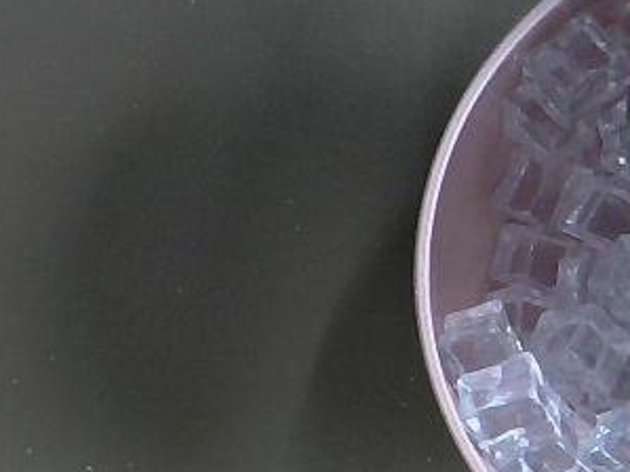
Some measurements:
range to the point at <405, 9>: 14.7 in
the point at <53, 211> camera distance: 14.1 in
measured distance the point at <184, 449> to the point at <182, 392>: 0.8 in
the point at <182, 392> distance from viewpoint: 14.0 in
